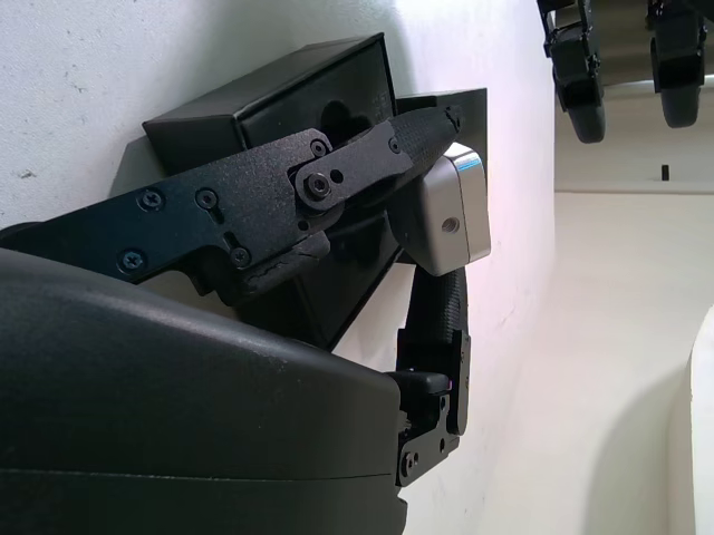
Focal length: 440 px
Prompt: What's the depth to the point at (290, 359)? Reply in plain English.
Response: Roughly 2.8 inches from the viewpoint.

Prompt: Tell me the distance from the camera to the point at (548, 83). Reply in plain English.
Response: Looks like 27.6 inches.

Prompt: Depth reading at the point at (118, 75)? Reply in plain English.
Response: Looks like 5.0 inches.

